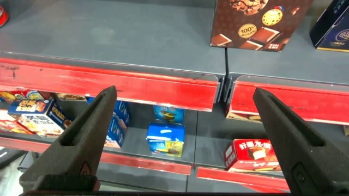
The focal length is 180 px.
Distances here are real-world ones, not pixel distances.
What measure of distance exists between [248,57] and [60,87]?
0.251 meters

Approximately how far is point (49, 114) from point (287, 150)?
0.568 metres

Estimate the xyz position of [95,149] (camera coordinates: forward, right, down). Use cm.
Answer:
(9.0, -3.9, 2.7)

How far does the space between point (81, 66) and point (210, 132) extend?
18.68 inches

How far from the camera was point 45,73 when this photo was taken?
0.229m

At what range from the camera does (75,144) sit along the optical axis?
0.078m

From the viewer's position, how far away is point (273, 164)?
0.471 meters

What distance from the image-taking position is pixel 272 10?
18.4 cm

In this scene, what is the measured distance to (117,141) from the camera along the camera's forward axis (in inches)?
21.19

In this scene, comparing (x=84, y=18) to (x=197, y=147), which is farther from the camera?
(x=197, y=147)

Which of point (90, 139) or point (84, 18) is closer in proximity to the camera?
point (90, 139)

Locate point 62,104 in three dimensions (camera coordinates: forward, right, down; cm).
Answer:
(64.6, -40.2, 2.5)

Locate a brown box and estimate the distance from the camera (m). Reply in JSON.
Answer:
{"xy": [256, 22], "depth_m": 0.197}

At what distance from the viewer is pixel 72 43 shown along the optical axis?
0.791 feet

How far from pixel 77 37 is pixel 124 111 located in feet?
1.184

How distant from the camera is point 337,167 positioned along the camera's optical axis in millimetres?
68

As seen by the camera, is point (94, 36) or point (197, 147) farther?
point (197, 147)

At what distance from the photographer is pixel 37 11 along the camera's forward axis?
0.285 m
